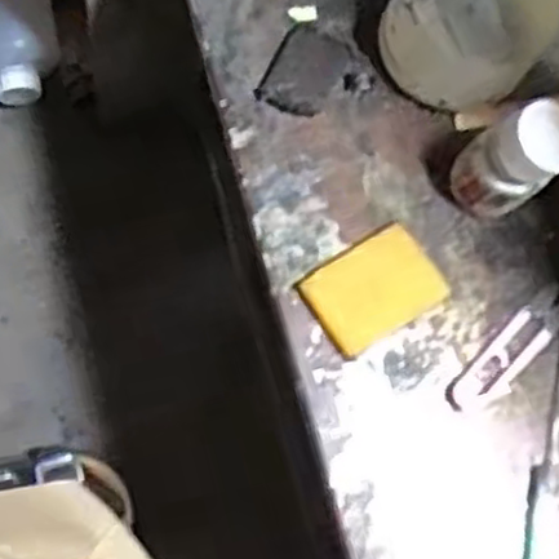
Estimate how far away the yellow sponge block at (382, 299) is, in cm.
49.4
